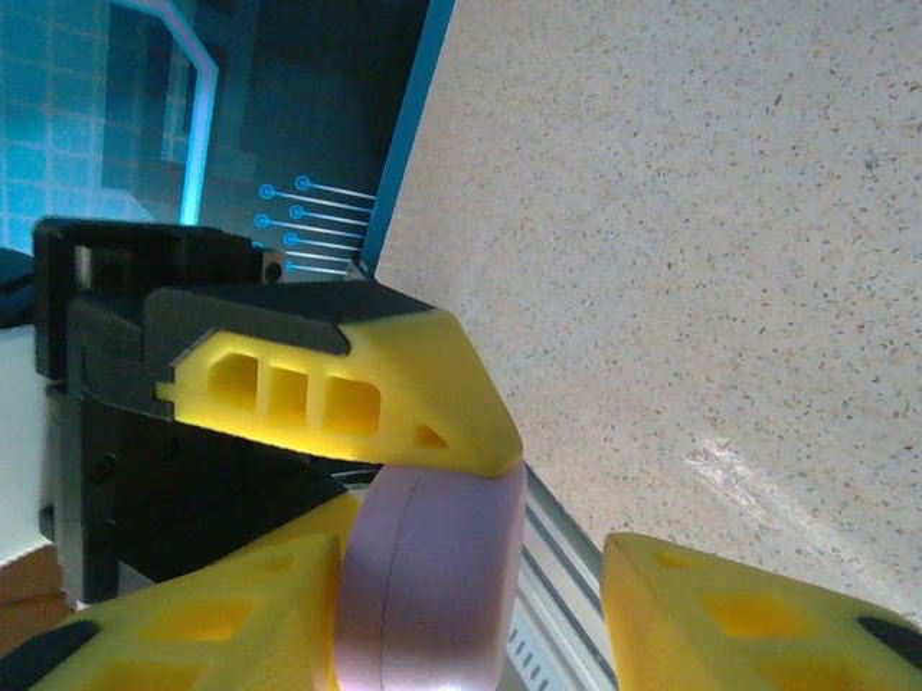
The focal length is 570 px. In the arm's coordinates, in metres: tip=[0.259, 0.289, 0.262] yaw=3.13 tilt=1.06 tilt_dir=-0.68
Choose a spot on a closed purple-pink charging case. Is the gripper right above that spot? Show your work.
Closed purple-pink charging case: at (432, 577)
Going straight down, the gripper lands at: (471, 560)
Error right in the picture ~ 0.003 m
Error up in the picture ~ -0.001 m
Picture right, in the arm's axes = (cos(yaw), sin(yaw)) = (cos(3.13), sin(3.13)) = (-1.000, 0.012)
Picture up, in the arm's axes = (-sin(yaw), cos(yaw)) = (-0.012, -1.000)
Move = error right * picture right + error up * picture up = 0.003 * (-1.000, 0.012) + (-0.001) * (-0.012, -1.000) = (-0.003, 0.001) m
Goal = tip + move = (0.259, 0.289) + (-0.003, 0.001) = (0.256, 0.290) m
Length of the move = sqrt((-0.003)**2 + 0.001**2) = 0.003 m
Lined up (within 0.02 m)? 0.003 < 0.02, so yes
